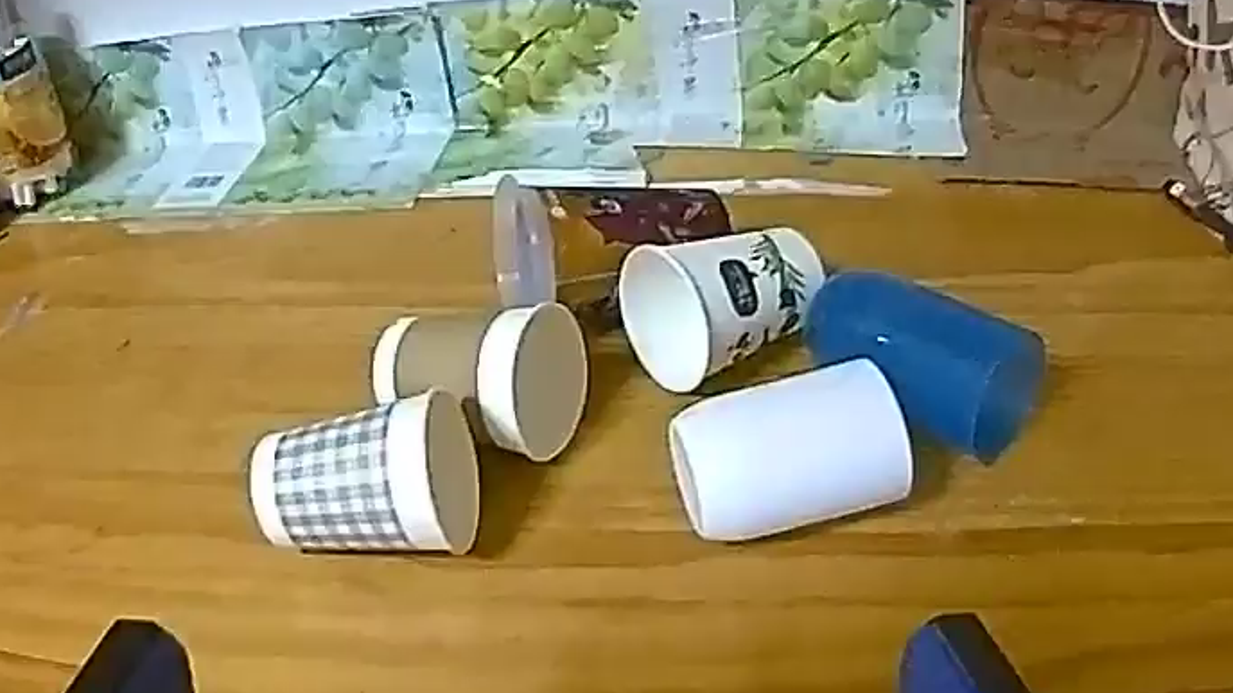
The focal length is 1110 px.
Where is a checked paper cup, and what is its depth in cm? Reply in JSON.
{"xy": [365, 474], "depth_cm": 43.5}
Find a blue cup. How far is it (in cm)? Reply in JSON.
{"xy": [930, 358], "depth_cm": 44.8}
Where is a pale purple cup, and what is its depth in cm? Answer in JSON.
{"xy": [526, 246], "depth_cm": 54.4}
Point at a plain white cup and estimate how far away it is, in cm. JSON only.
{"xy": [795, 447], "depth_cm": 42.7}
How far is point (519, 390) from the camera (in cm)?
47.6
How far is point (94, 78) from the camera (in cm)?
82.0
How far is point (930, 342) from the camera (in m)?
0.451
